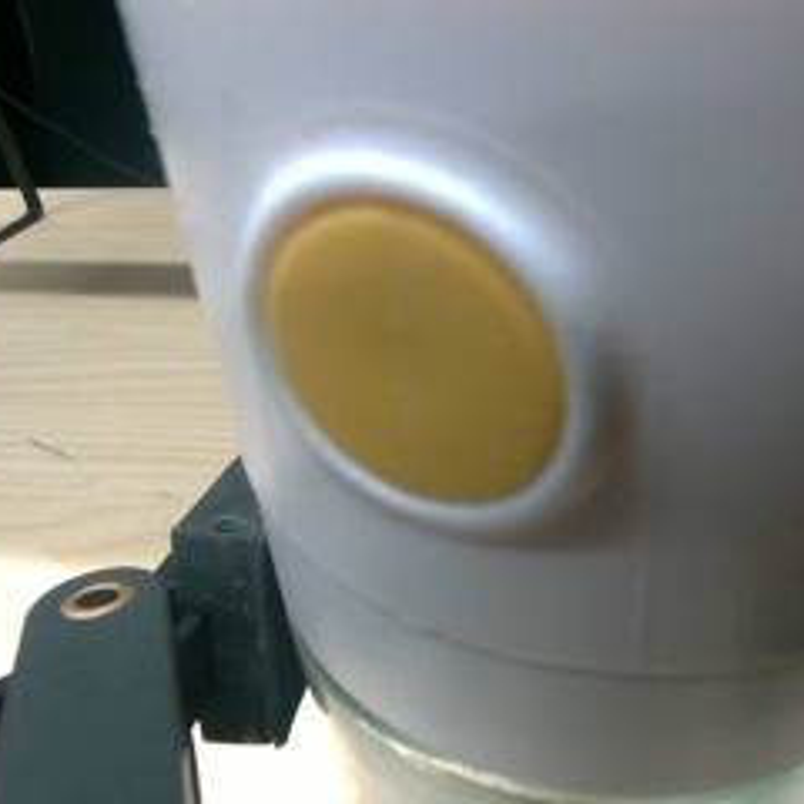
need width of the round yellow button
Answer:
0.8 inches
